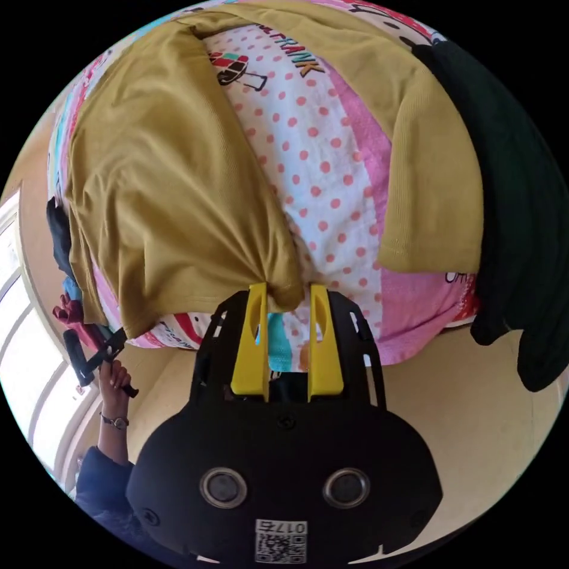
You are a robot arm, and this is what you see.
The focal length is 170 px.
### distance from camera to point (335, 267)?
125 mm.

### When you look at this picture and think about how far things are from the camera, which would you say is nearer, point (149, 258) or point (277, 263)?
Point (277, 263).

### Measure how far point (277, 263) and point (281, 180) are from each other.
62 mm.

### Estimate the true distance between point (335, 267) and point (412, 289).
67 mm.

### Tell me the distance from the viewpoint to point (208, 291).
156 mm.

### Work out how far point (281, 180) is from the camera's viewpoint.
112 mm.

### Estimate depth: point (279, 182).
113 mm.

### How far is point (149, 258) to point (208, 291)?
78 mm.

